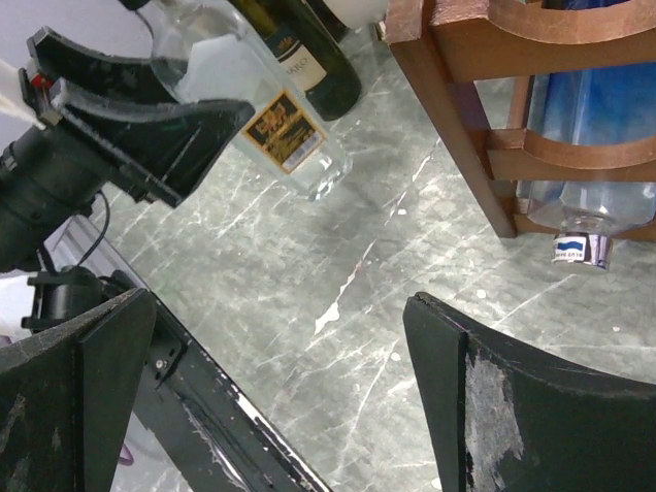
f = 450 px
### Which side of the bottle at pixel (608, 103) is its far side from the gripper, right or left, as the camera sees it?
Right.

### To move the bottle at pixel (608, 103) away from the middle of the image, do I slide it right or left?
Right.

### Suppose a robot must pull the wine rack at pixel (462, 41), not push it, so it lines up with the image centre. Which side of the wine rack at pixel (462, 41) should the gripper hold, left or right?
Left.

